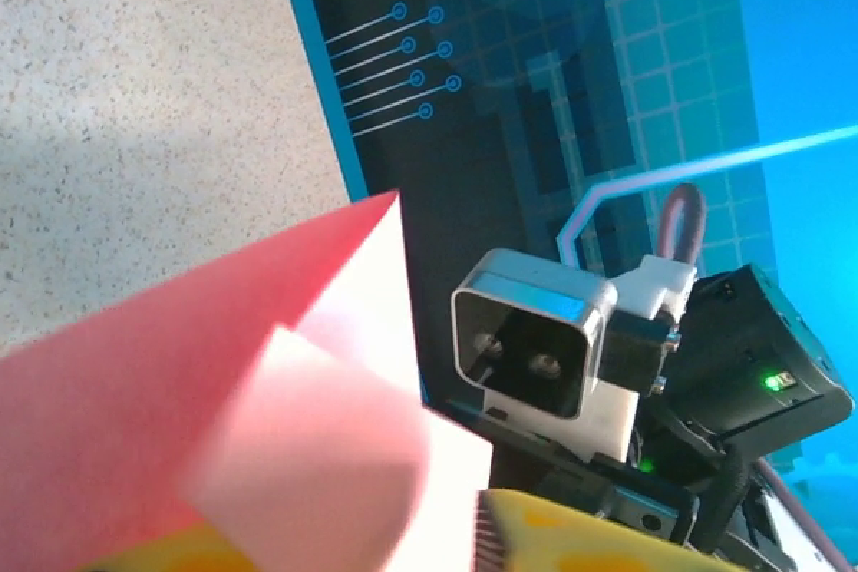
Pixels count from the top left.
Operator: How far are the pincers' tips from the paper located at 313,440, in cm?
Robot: 2.9cm
